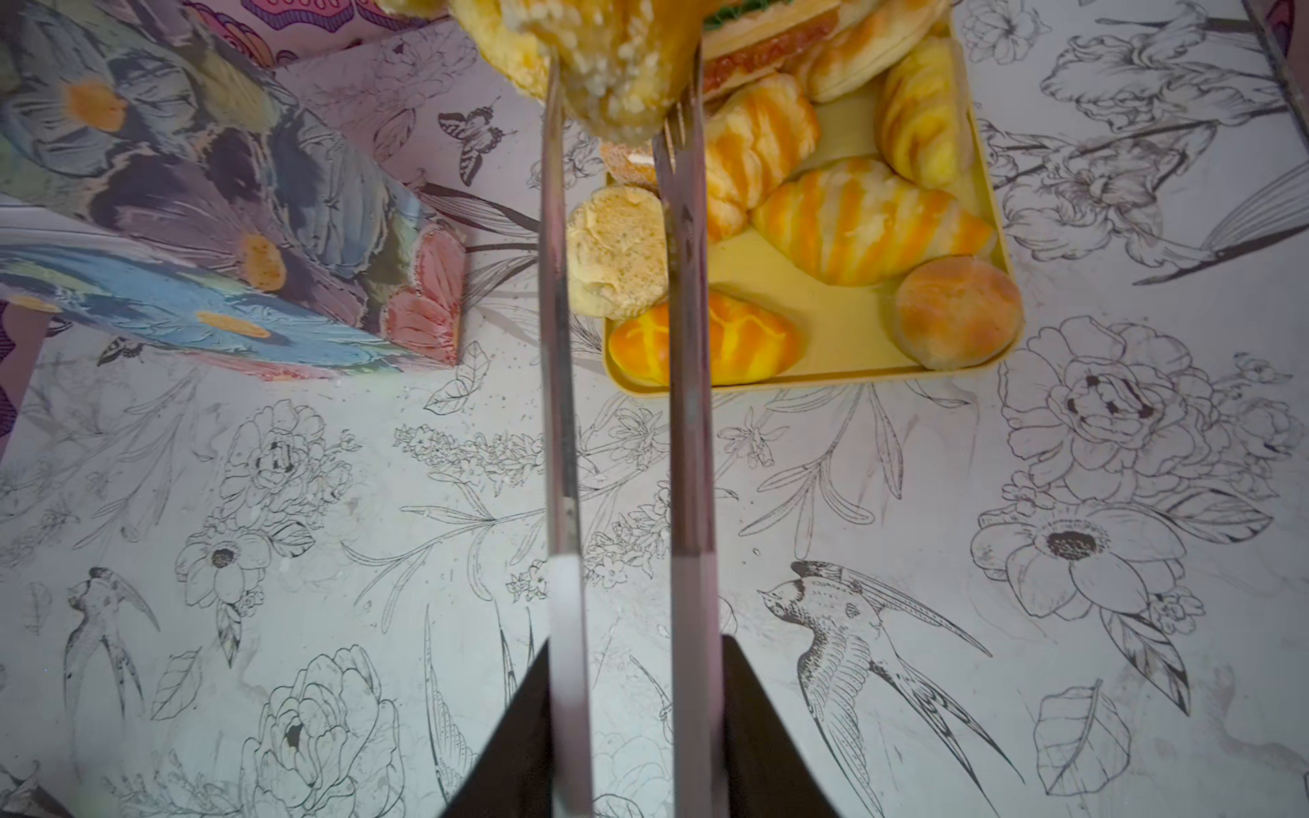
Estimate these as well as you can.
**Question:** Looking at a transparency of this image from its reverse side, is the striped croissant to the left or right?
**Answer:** Left.

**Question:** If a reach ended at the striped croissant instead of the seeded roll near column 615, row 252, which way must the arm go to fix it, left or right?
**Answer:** Left.

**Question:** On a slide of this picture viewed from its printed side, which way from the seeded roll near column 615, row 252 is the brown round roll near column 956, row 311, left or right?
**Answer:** Right.

